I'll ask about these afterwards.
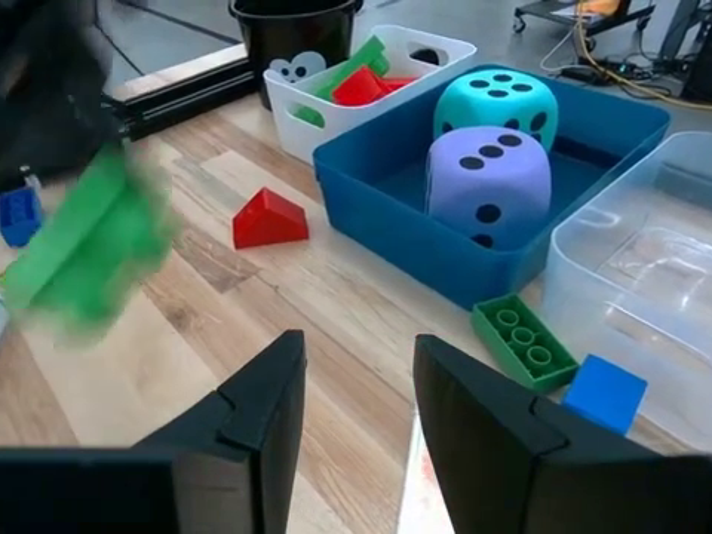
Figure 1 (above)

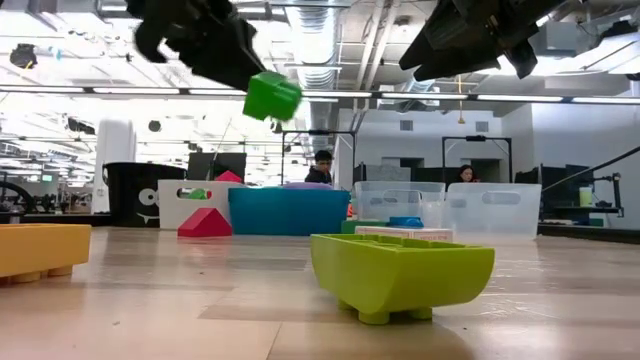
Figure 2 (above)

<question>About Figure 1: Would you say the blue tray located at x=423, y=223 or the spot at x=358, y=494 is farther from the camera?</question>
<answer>the blue tray located at x=423, y=223</answer>
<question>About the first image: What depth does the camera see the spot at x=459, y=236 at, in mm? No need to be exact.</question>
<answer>309 mm</answer>
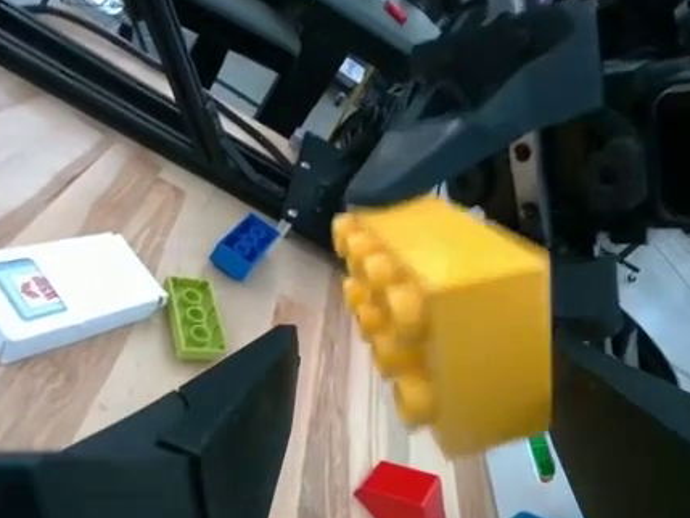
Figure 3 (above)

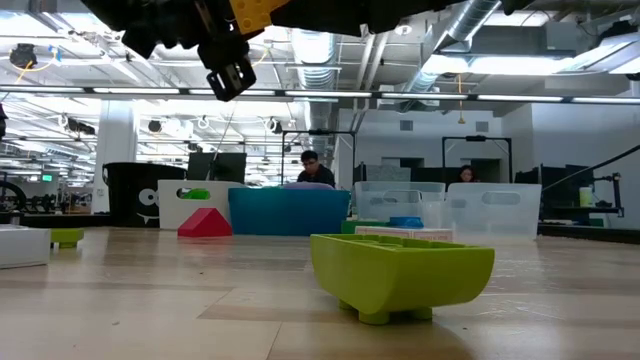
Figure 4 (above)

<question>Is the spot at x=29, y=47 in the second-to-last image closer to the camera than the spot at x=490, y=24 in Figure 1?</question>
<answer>yes</answer>
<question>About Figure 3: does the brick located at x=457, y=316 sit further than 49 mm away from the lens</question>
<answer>yes</answer>
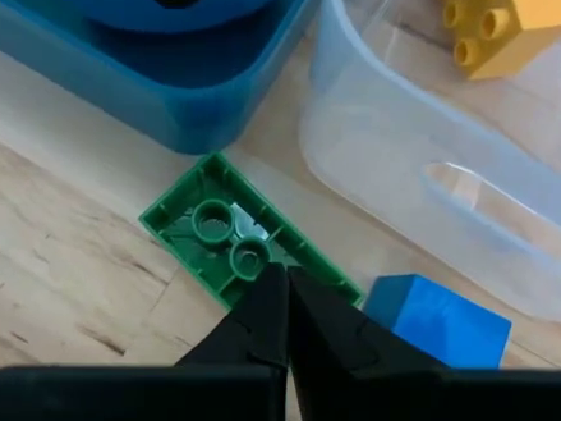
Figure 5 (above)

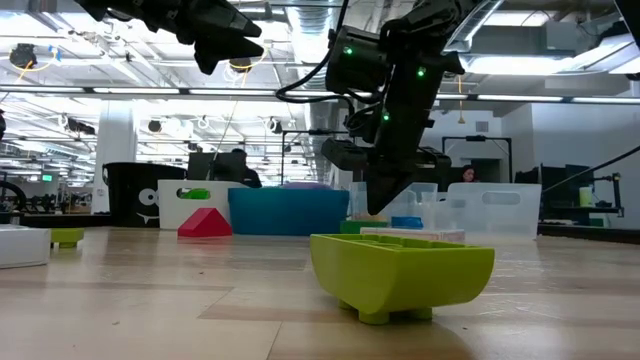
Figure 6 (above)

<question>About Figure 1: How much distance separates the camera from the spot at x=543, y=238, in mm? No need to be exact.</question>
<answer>315 mm</answer>
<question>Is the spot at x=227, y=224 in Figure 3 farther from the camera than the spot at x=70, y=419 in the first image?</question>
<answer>yes</answer>
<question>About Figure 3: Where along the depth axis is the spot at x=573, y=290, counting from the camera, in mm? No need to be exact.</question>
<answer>157 mm</answer>
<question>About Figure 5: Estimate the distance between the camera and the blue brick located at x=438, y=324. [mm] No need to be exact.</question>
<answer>117 mm</answer>
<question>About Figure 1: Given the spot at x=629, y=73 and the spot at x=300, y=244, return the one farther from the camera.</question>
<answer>the spot at x=629, y=73</answer>
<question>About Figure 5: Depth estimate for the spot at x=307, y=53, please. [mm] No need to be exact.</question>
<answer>164 mm</answer>
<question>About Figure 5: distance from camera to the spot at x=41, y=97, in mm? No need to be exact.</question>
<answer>147 mm</answer>
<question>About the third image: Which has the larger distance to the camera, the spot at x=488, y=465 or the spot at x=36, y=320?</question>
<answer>the spot at x=488, y=465</answer>
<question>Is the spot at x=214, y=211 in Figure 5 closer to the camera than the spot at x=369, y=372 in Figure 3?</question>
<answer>yes</answer>
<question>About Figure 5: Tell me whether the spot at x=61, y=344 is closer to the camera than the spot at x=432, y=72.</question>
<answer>yes</answer>
